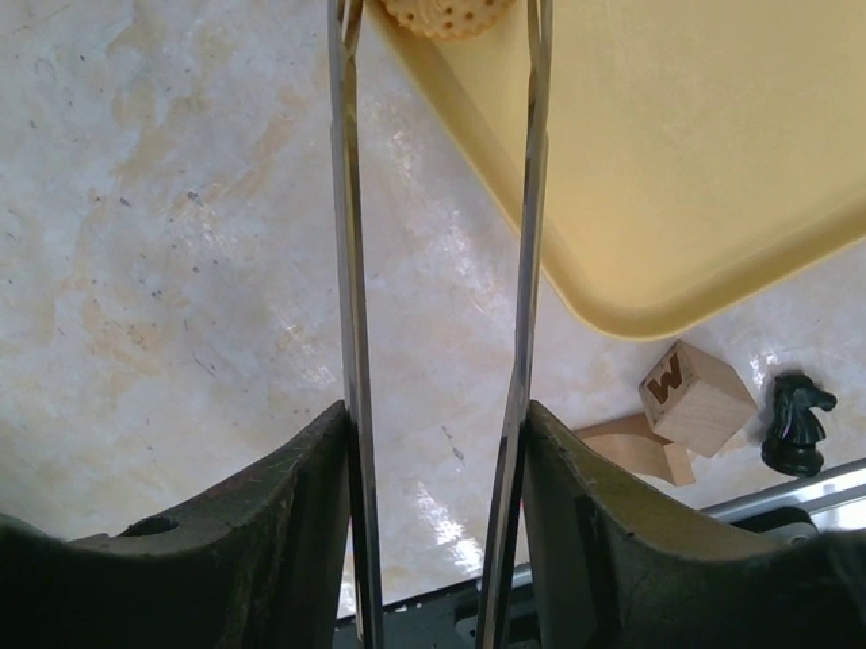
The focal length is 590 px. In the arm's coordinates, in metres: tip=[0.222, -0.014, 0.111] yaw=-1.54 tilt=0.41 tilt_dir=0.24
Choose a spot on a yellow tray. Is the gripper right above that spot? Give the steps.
Yellow tray: pixel (766, 122)
Going straight down, the gripper lands at: (465, 269)
Error right in the image ≈ 0.103 m
Error up in the image ≈ 0.060 m
Image right, in the arm's axes = (cos(yaw), sin(yaw)) = (cos(-1.54), sin(-1.54)) = (0.031, -1.000)
Image up, in the arm's axes = (-sin(yaw), cos(yaw)) = (1.000, 0.031)
Move = error right * image right + error up * image up = 0.103 * (0.031, -1.000) + 0.060 * (1.000, 0.031) = (0.063, -0.101) m
New position = tip + move = (0.222, -0.014) + (0.063, -0.101) = (0.285, -0.115) m
Distance to move = sqrt(0.063^2 + (-0.101)^2) = 0.119 m
Lined up (within 0.02 m)? 0.119 >= 0.02, so no
